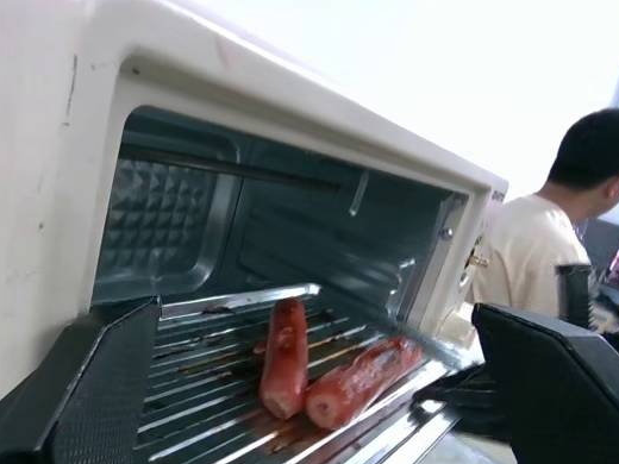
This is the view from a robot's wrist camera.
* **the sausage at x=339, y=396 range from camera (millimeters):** 230
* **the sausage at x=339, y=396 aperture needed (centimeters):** 2.2
